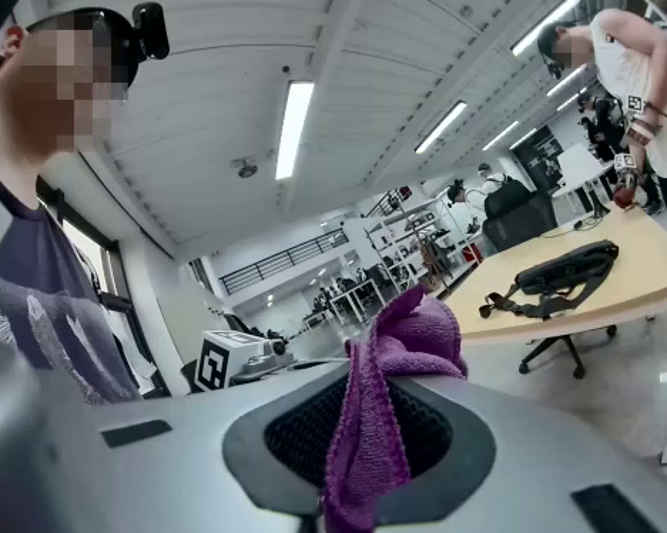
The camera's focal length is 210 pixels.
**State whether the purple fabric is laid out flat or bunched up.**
The purple fabric is bunched up.

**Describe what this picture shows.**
A tilted wide-angle view of a bright, white-ceilinged workspace shows a purple cloth on a grey surface up close, a person at the left, another leaning over a wooden-topped table at the right, and shelves and a railed upper level behind.

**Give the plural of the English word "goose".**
The plural of "goose" is "geese".

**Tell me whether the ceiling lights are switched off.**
No, the ceiling lights are on.

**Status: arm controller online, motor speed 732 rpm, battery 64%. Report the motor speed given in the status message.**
732 rpm

**How far is the point at 569,270 from me, looking through this camera in feet?**
1.3 ft

